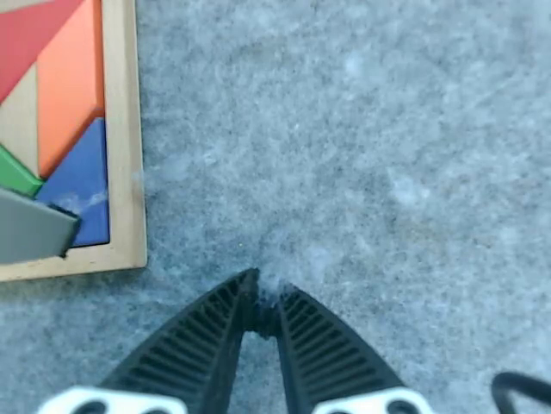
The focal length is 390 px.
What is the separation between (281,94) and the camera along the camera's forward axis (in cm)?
14.4

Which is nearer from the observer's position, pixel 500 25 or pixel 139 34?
pixel 500 25

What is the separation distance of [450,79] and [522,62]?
24 millimetres

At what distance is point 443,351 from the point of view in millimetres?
125

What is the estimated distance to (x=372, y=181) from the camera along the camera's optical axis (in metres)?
0.135

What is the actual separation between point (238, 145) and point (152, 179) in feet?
0.118

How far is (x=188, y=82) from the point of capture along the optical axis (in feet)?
0.495

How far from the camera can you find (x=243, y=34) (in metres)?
0.149

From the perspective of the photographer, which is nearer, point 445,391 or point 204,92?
point 445,391

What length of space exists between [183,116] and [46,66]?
5.8 centimetres

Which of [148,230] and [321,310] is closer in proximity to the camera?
[321,310]

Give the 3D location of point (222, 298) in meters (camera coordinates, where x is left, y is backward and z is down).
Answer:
(0.018, -0.111, 0.026)

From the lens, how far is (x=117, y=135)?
5.69 inches

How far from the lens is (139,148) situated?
148mm

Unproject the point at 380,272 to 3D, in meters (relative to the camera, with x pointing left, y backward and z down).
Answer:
(-0.032, -0.131, 0.022)

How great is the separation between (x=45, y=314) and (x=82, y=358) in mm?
23

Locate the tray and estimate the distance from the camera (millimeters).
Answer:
(133, 173), 144 millimeters

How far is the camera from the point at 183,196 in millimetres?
146
